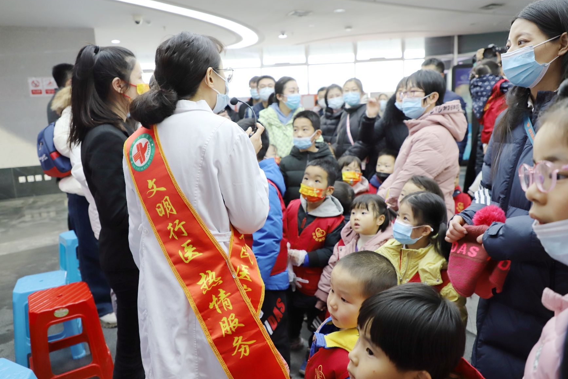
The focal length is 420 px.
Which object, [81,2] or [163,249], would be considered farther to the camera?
[81,2]

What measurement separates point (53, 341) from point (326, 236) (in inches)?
60.6

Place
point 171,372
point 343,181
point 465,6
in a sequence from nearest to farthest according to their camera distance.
point 171,372 → point 343,181 → point 465,6

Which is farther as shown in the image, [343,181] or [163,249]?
[343,181]

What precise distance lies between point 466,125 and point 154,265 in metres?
2.00

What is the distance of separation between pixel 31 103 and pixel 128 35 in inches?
92.3

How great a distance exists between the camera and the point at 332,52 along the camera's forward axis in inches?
473

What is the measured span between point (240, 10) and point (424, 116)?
17.9 feet

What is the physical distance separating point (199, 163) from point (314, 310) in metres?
1.46

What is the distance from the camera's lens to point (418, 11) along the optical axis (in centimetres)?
764

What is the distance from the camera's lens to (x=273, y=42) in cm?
1081

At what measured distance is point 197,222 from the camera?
1180 millimetres

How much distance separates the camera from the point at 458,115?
2399 millimetres

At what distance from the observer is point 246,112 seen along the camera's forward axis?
2.86 metres

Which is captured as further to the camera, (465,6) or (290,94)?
(465,6)

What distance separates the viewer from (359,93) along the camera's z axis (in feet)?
12.8

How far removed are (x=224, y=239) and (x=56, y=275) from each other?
1.79 metres

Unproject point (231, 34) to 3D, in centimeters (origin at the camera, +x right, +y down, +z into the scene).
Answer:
(-115, -339, 918)

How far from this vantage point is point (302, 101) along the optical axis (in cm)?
938

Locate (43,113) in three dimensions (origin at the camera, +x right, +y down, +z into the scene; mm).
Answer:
(-4320, -1359, 7520)

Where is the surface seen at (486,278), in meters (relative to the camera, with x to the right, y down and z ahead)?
(0.58, 0.25, 1.21)

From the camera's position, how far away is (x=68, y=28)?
24.7ft

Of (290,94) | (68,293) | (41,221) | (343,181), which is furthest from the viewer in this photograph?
(41,221)
